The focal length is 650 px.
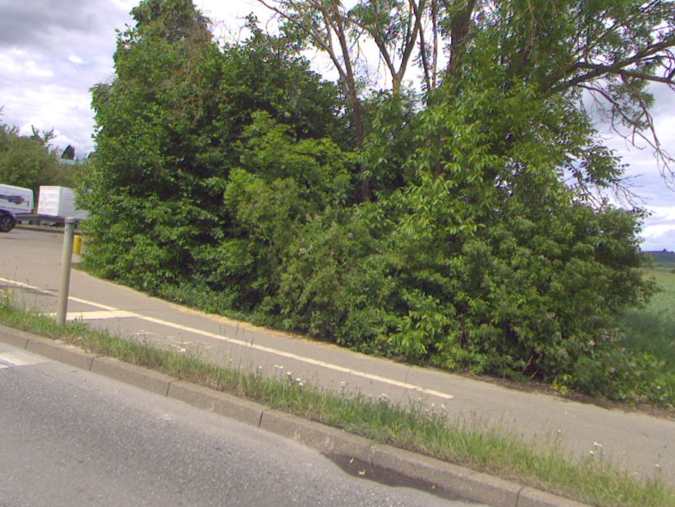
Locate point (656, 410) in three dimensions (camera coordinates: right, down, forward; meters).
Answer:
(4.58, 2.18, 9.55)

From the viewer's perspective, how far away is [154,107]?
14729 mm

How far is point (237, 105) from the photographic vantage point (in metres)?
13.4

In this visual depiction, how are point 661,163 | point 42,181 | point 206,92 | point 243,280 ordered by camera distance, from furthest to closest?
point 42,181
point 206,92
point 243,280
point 661,163

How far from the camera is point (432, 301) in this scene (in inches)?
403

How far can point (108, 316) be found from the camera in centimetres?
994

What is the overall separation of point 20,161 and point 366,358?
43.1m

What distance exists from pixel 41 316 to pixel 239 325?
3.71 metres

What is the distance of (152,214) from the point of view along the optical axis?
13.0 m

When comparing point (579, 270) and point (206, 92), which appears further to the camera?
point (206, 92)

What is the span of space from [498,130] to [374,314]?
3735 millimetres

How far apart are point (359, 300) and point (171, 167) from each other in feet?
18.4

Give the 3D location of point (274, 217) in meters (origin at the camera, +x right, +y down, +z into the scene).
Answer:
(-1.13, -0.61, 11.60)

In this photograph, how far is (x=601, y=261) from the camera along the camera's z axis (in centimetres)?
1099

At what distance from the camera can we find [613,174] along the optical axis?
11.6 metres

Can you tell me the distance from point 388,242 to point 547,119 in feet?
14.2

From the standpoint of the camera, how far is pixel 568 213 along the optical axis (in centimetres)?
1072

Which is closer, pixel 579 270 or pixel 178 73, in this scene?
pixel 579 270

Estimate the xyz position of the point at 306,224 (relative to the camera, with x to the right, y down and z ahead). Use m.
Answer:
(-0.57, -0.51, 11.89)

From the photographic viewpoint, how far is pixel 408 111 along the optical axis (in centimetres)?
1416

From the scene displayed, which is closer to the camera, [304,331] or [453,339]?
[453,339]

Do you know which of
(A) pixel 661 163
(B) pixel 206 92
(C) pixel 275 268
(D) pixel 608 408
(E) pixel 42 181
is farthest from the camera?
(E) pixel 42 181

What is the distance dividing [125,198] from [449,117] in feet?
23.7
